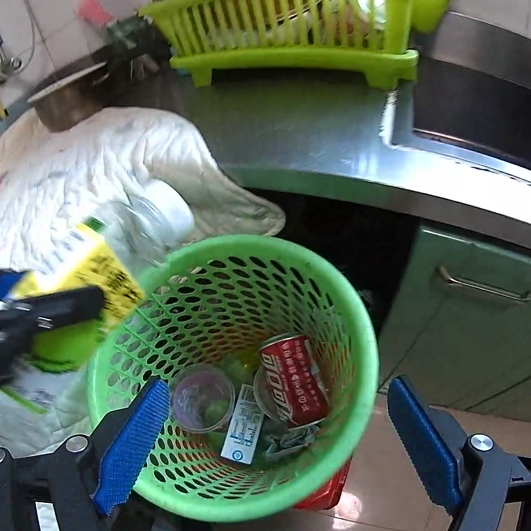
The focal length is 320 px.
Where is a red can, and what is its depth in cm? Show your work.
Position in the image: (295, 385)
Endpoints: (279, 336), (307, 424)
Apparent size = sqrt((307 - 279)**2 + (424 - 336)**2) = 92 px
Physical size ~ 10.7 cm
Depth = focal length * physical size / apparent size = 320 * 10.7 / 92 = 37.2 cm
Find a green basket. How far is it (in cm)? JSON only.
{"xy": [221, 294], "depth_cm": 38.1}
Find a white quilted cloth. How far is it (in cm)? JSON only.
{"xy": [56, 179], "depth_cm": 34.6}
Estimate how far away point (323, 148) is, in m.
0.29
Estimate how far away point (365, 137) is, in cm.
29.8
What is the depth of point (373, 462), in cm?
76.9
